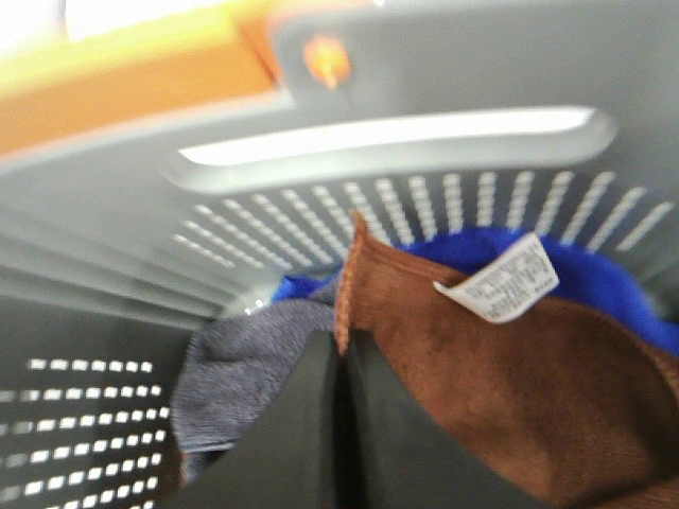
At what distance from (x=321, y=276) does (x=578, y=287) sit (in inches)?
4.72

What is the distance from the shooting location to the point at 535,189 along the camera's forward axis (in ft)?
0.527

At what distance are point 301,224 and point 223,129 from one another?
70 mm

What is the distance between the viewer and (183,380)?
0.759 feet

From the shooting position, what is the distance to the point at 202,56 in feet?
0.349

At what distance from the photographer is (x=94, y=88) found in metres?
0.115

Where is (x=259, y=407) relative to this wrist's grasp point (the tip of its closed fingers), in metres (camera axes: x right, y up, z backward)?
(-0.032, -0.040, -0.093)

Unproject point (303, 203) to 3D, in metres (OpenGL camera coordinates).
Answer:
(-0.011, 0.010, -0.178)

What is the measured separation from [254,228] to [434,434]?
0.133 meters

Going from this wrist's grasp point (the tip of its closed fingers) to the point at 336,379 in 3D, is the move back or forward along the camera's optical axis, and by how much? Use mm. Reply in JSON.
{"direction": "back", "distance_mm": 23}

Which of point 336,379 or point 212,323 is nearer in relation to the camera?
point 336,379

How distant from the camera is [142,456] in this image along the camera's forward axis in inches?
9.08

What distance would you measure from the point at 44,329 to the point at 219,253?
2.73 inches

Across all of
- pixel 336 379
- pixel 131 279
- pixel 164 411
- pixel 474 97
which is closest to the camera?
pixel 336 379

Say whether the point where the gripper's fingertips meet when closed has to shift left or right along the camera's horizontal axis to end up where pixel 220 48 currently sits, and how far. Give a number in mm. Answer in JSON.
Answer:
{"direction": "left", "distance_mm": 23}

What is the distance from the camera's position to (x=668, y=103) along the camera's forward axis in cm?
11.6

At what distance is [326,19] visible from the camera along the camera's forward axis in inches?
3.84

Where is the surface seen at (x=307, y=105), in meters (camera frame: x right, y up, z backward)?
(-0.007, 0.030, -0.123)

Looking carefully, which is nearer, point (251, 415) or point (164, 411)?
point (251, 415)

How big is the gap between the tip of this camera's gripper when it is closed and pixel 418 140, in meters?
0.068

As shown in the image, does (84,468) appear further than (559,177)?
Yes

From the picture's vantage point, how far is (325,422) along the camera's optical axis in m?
0.081

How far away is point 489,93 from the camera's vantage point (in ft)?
0.386

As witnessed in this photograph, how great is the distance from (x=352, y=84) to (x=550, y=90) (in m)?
0.043

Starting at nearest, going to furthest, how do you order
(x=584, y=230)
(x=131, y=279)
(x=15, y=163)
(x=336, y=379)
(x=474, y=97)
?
(x=336, y=379) < (x=474, y=97) < (x=15, y=163) < (x=584, y=230) < (x=131, y=279)

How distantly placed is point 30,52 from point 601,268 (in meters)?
0.202

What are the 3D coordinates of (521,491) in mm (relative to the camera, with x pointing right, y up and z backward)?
(22, -31, -63)
